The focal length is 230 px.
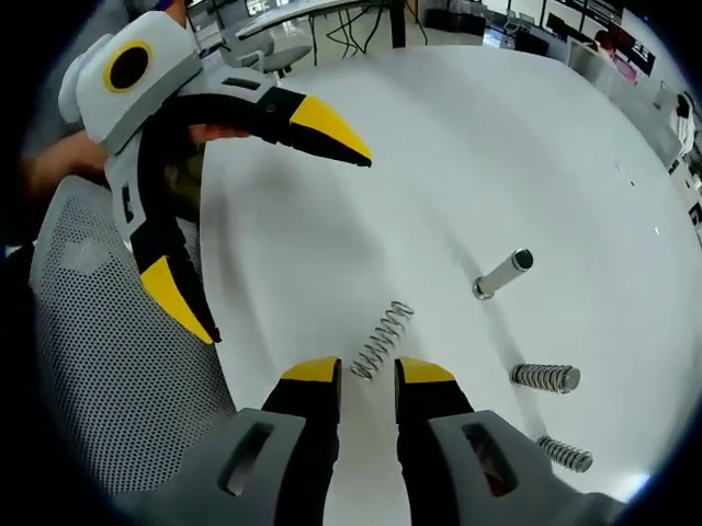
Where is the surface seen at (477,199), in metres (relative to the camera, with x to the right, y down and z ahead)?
(0.098, -0.050, 0.172)

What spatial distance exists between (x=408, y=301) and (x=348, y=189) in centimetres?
10.6

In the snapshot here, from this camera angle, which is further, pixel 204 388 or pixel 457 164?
pixel 457 164

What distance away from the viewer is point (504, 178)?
0.179m

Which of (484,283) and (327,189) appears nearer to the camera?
(484,283)

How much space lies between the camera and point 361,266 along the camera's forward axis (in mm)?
162

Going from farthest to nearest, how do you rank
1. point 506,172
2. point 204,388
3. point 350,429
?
point 506,172 > point 204,388 > point 350,429

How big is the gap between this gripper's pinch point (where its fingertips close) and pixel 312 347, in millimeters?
40

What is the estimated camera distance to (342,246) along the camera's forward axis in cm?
17.0

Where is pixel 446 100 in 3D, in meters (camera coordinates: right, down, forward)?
(0.114, -0.209, 0.236)

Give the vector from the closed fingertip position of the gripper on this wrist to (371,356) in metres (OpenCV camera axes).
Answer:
(0.003, -0.001, 0.012)

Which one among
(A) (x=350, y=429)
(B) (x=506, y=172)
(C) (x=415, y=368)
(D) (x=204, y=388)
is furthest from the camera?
(B) (x=506, y=172)

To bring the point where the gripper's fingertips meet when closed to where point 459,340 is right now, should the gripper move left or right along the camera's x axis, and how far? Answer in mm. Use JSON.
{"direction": "right", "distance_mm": 60}

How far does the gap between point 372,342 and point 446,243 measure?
0.087 metres

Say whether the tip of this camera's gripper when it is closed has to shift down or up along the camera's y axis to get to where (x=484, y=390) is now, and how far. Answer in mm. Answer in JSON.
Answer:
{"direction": "down", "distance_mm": 23}

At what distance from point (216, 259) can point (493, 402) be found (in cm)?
24.6

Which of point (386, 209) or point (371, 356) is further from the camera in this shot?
point (386, 209)

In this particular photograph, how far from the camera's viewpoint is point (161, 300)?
0.076 metres

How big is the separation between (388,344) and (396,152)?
0.168 meters

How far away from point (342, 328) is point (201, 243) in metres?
0.164

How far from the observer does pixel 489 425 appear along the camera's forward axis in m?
0.046

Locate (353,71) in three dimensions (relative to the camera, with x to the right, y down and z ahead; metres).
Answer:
(-0.010, -0.317, 0.298)

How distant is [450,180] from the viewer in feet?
0.599

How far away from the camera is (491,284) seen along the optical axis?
0.120 m

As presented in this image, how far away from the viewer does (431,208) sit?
0.569 ft

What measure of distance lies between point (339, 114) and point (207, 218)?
19.2cm

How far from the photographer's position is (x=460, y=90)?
24.8 centimetres
